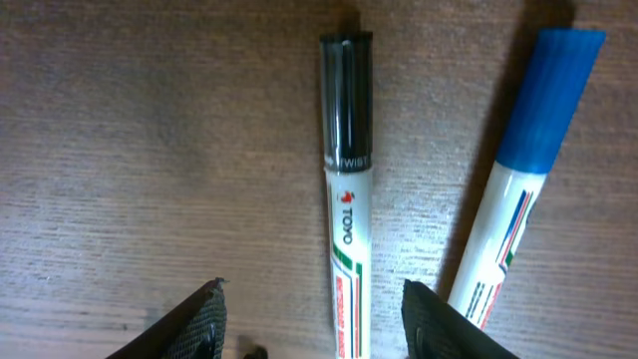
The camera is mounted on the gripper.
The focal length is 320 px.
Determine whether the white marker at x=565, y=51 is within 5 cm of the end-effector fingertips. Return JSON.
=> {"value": false}
